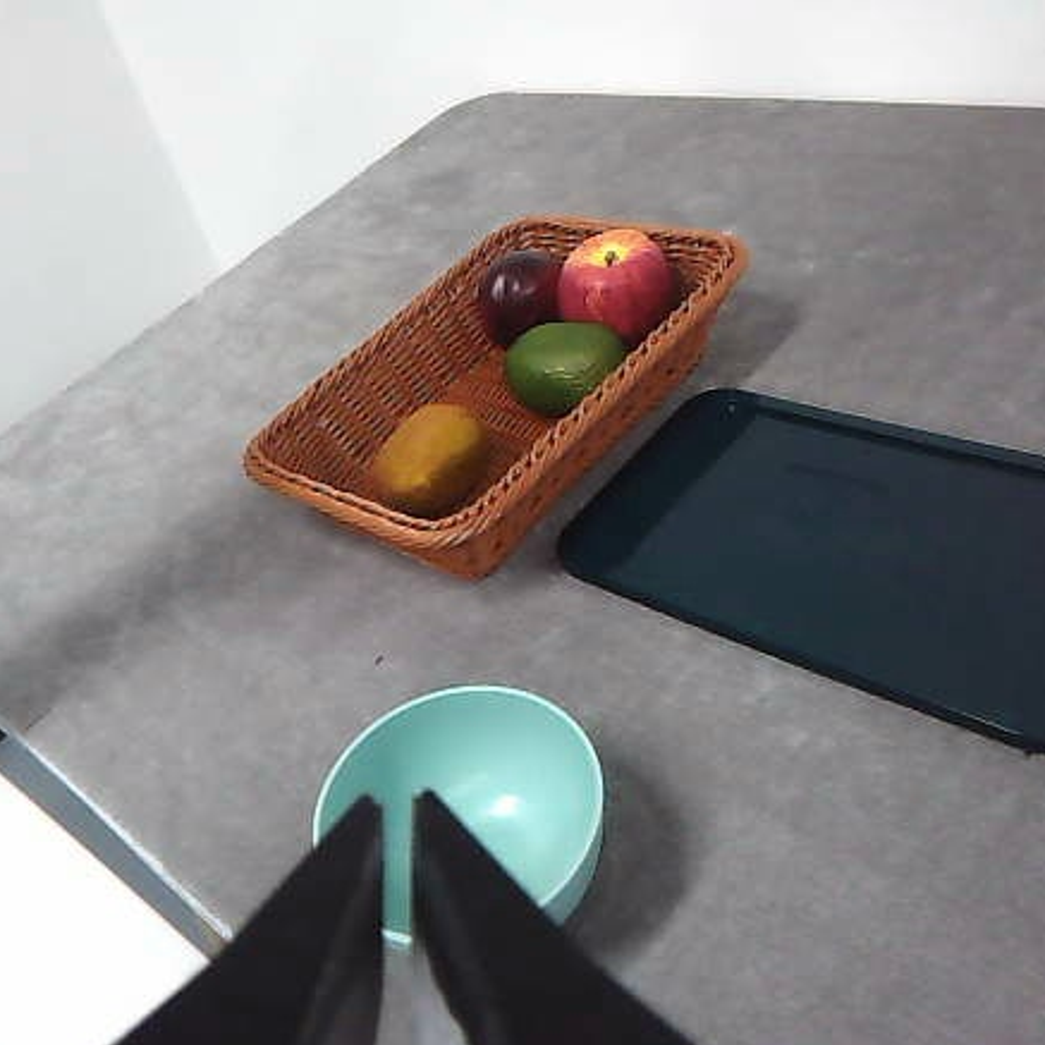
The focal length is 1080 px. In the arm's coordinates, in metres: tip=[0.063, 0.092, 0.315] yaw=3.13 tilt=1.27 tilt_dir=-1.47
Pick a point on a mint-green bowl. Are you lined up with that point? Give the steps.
Mint-green bowl: at (498, 752)
Spot straight below the gripper: below the picture
Error right in the picture: about -0.046 m
Error up in the picture: about 0.241 m
Picture right, in the arm's axes = (cos(yaw), sin(yaw)) = (cos(3.13), sin(3.13)) = (-1.000, 0.012)
Picture up, in the arm's axes = (-sin(yaw), cos(yaw)) = (-0.012, -1.000)
Move = error right * picture right + error up * picture up = -0.046 * (-1.000, 0.012) + 0.241 * (-0.012, -1.000) = (0.043, -0.242) m
Goal = tip + move = (0.063, 0.092) + (0.043, -0.242) = (0.106, -0.150) m
Length of the move = sqrt(0.043^2 + (-0.242)^2) = 0.246 m
Lined up (within 0.02 m)? 0.246 >= 0.02, so no
